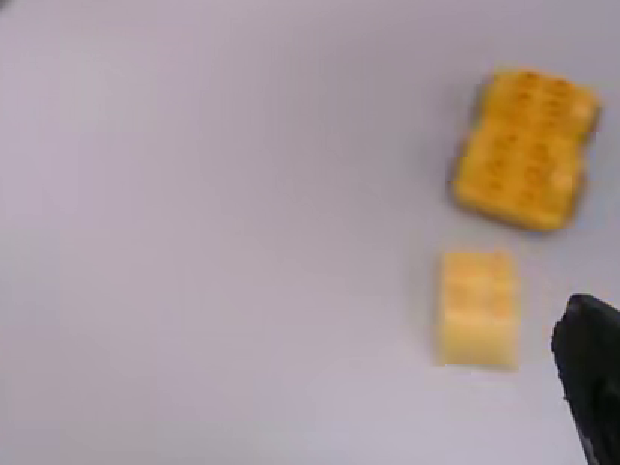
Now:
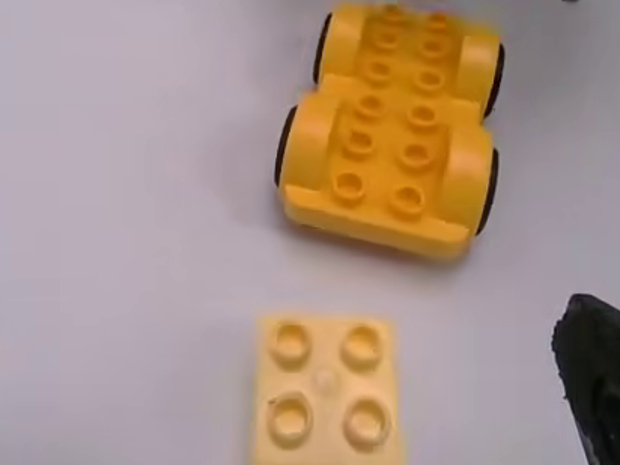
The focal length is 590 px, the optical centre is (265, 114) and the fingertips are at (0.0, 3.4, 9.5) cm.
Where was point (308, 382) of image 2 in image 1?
[469, 282]
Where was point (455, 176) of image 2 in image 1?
[554, 187]
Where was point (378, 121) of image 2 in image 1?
[513, 150]
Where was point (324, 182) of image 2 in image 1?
[480, 184]
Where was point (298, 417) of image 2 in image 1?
[463, 296]
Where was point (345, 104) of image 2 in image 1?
[495, 139]
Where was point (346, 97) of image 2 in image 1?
[497, 134]
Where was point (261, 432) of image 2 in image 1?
[444, 300]
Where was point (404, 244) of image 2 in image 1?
[523, 222]
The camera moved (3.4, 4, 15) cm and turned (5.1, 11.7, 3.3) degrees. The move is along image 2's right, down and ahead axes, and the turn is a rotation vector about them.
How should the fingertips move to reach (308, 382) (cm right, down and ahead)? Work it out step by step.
Match in image 1: (469, 282)
Lens distortion: small
With the camera's turn undone = (469, 282) rotated by (-5.1, -11.7, -3.3) degrees = (356, 322)
Parallax in y = 322 − 382 = -60 px
Pixels from centre = 322 − 114 = 208 px
Depth = (focal length × move down − pixels from centre × move ahead) ÷ parallax = (590 × 4 − 208 × 15) ÷ (-60) = (2360 − 3120) ÷ (-60) = -760 ÷ (-60) = 12.7 cm
Right of the camera = (x − centre x) × depth ÷ focal length = (308 − 265) × 12.7 ÷ 590 = 0.9 cm
Down from the camera = (y − centre y) × depth ÷ focal length = (382 − 114) × 12.7 ÷ 590 = 5.8 cm
Offset = (right, down, depth) − fingertips = (0.9, 5.8, 12.7) − (0.0, 3.4, 9.5) = (0.9, 2.4, 3.2) cm
Would closing now pinch that exact spot? no
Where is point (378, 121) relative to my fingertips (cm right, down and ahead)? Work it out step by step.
Match in image 1: (513, 150)
Lens distortion: small
With the camera's turn undone = (513, 150) rotated by (-5.1, -11.7, -3.3) degrees = (385, 189)
Parallax in y = 189 − 121 = 68 px
Pixels from centre = 189 − 114 = 75 px
Depth = (focal length × move down − pixels from centre × move ahead) ÷ parallax = (590 × 4 − 75 × 15) ÷ 68 = (2360 − 1125) ÷ 68 = 1235 ÷ 68 = 18.2 cm
Right of the camera = (x − centre x) × depth ÷ focal length = (378 − 265) × 18.2 ÷ 590 = 3.5 cm
Down from the camera = (y − centre y) × depth ÷ focal length = (121 − 114) × 18.2 ÷ 590 = 0.2 cm
Offset = (right, down, depth) − fingertips = (3.5, 0.2, 18.2) − (0.0, 3.4, 9.5) = (3.5, -3.2, 8.7) cm
Would closing now pinch that exact spot? no
